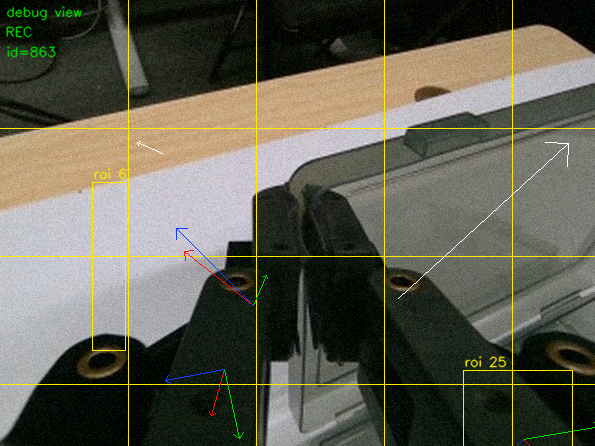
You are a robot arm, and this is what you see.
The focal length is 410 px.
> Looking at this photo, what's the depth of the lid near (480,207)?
approx. 15.5 cm
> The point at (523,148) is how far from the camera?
approx. 13.7 cm
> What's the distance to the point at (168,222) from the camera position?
approx. 27.2 cm
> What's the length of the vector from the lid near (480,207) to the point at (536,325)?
approx. 11.3 cm
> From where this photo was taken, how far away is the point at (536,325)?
approx. 22.7 cm
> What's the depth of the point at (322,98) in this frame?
approx. 40.0 cm
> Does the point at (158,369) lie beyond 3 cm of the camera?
yes
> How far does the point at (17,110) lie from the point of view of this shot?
approx. 115.3 cm
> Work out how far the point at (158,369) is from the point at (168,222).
approx. 21.8 cm
